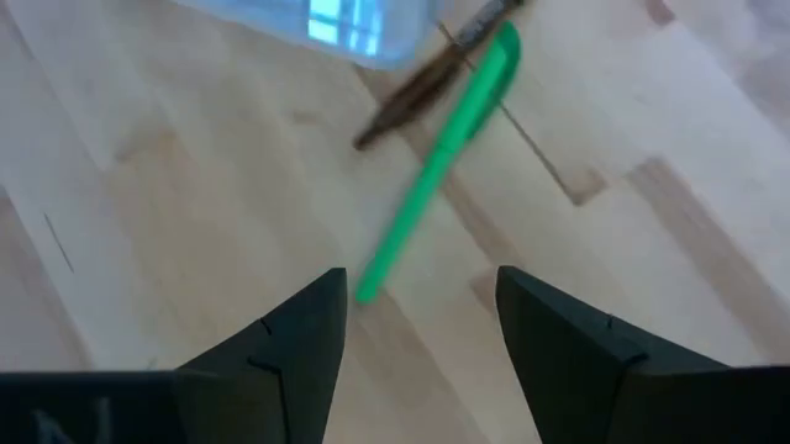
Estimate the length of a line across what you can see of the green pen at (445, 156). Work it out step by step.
Physical size ≈ 13.7 cm
Edges: (361, 303), (518, 33)
Apparent size = √((518 − 361)² + (303 − 33)²) = 312 px
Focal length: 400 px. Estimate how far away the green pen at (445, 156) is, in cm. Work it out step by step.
Depth = focal length × physical size ÷ apparent size = 400 × 13.7 ÷ 312 = 17.6 cm
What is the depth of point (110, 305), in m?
0.190
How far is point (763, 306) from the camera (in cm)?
16.4
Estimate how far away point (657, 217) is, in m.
0.171
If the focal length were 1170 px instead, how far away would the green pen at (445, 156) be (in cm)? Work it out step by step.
Depth = focal length × physical size ÷ apparent size = 1170 × 13.7 ÷ 312 = 51.4 cm
